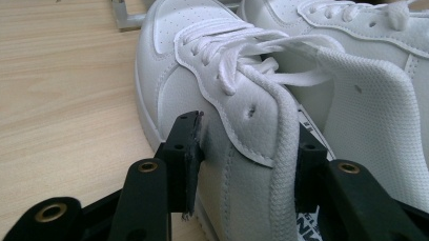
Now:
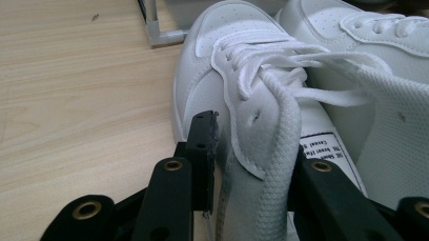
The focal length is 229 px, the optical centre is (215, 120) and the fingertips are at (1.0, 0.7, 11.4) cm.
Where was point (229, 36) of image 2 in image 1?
[188, 28]
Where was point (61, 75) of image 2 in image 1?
[24, 56]
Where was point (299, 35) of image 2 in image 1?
[260, 20]
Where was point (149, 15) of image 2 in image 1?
out of view
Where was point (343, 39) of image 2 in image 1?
[299, 23]
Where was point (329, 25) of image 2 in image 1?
[288, 10]
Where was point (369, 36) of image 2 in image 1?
[321, 20]
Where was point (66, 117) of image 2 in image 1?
[30, 99]
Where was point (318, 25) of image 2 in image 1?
[278, 10]
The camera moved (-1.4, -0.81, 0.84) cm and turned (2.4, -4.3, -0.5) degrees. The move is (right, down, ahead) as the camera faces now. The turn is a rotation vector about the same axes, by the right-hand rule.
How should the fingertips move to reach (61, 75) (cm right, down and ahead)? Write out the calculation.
In image 1: (24, 56)
Lens distortion: small
Corrected for the turn = (24, 56) rotated by (-2.4, 4.3, 0.5) degrees = (54, 68)
Disparity in x = 54 − 61 = -7 px, too small to triangulate
Depth ≈ 21.1 cm
Right of the camera = (x − centre x) × depth ÷ focal length = (61 − 215) × 21.1 ÷ 229 = -14.2 cm
Down from the camera = (y − centre y) × depth ÷ focal length = (75 − 120) × 21.1 ÷ 229 = -4.1 cm
Offset = (right, down, depth) − fingertips = (-14.2, -4.1, 21.1) − (1.0, 0.7, 11.4) = (-15.2, -4.8, 9.7) cm
Between the fingers? no
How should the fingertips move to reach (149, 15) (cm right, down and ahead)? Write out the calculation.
In image 1: out of view, so can't triangulate
Depth ≈ 21.5 cm
Right of the camera = (x − centre x) × depth ÷ focal length = (149 − 215) × 21.5 ÷ 229 = -6.2 cm
Down from the camera = (y − centre y) × depth ÷ focal length = (15 − 120) × 21.5 ÷ 229 = -9.9 cm
Offset = (right, down, depth) − fingertips = (-6.2, -9.9, 21.5) − (1.0, 0.7, 11.4) = (-7.2, -10.6, 10.1) cm
Between the fingers? no
